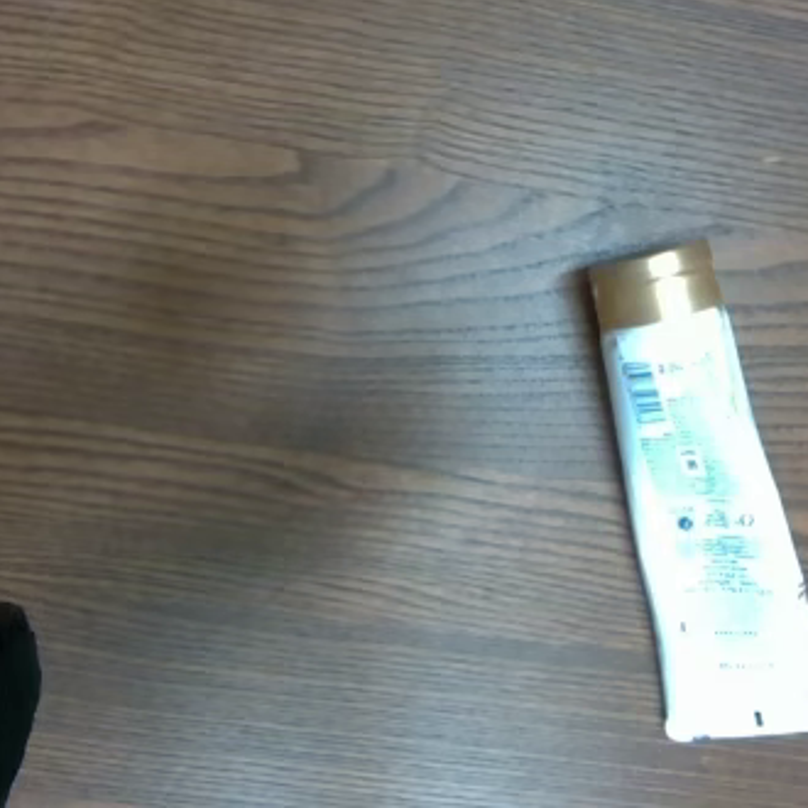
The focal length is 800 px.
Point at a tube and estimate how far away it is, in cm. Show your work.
Position in the image: (748, 672)
Edge pixels: (680, 248), (763, 733)
Span in pixels = √((763 - 680)² + (733 - 248)²) = 492 px
Real span ≈ 20.0 cm
Depth = focal length × real span / span in pixels = 800 × 20.0 / 492 = 32.5 cm
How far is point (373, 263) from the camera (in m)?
0.331
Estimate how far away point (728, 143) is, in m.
0.340
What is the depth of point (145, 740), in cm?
33.6
